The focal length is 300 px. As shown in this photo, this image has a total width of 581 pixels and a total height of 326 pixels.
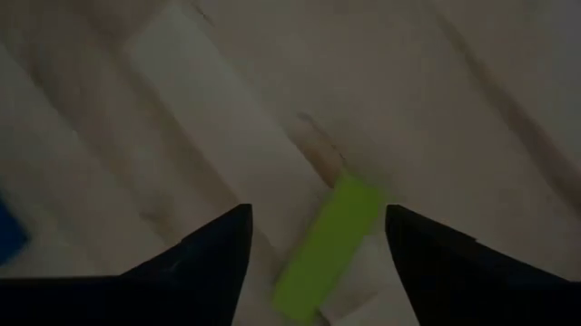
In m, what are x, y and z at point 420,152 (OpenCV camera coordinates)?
(0.062, -0.005, 0.143)

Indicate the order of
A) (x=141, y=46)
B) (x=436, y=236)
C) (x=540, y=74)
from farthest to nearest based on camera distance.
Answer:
(x=141, y=46), (x=540, y=74), (x=436, y=236)

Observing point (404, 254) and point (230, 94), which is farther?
point (230, 94)

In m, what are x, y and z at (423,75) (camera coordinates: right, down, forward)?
(0.062, -0.042, 0.140)

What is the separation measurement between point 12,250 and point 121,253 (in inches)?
2.28

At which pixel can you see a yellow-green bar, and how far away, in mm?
(329,244), 142 mm

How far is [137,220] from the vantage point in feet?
0.547

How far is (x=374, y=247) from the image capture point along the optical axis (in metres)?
0.150

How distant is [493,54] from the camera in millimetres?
135

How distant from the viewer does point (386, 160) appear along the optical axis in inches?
5.72

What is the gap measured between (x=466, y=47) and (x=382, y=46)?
38 millimetres

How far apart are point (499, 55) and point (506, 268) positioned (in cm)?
11.5

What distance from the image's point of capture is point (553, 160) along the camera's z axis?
0.443ft

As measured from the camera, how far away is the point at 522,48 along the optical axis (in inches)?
5.24

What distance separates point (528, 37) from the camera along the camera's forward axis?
132mm

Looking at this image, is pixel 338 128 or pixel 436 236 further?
pixel 338 128

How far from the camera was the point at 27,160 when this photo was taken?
17.3 cm

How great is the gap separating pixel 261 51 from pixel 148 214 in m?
0.110
